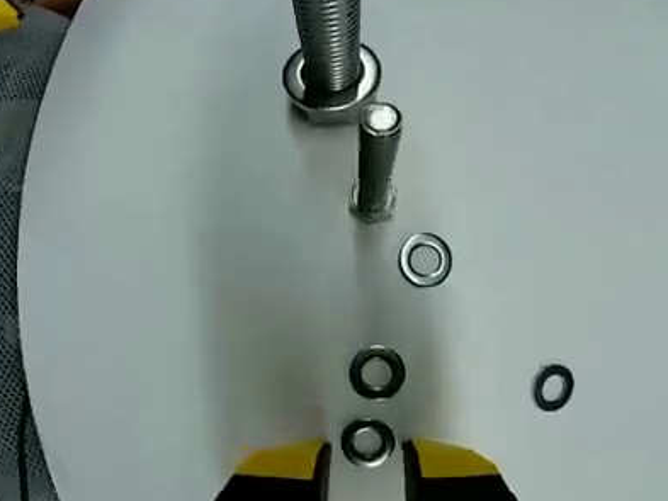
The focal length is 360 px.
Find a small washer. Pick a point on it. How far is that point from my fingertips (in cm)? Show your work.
Where the fingertips would meet: at (380, 429), depth ≈ 12.8 cm
Small washer: at (422, 240), depth ≈ 12.7 cm
Ahead = object depth - fingertip depth = 12.7 - 12.8 = -0.1 cm
Right of the fingertips ≈ 1.4 cm
Down from the fingertips ≈ -7.1 cm
Total distance = √(ahead² + right² + down²) = √((-0.1)² + 1.4² + (-7.1)²) = 7.2 cm
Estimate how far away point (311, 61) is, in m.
0.099
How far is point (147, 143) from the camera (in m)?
0.133
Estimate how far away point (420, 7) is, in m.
0.137
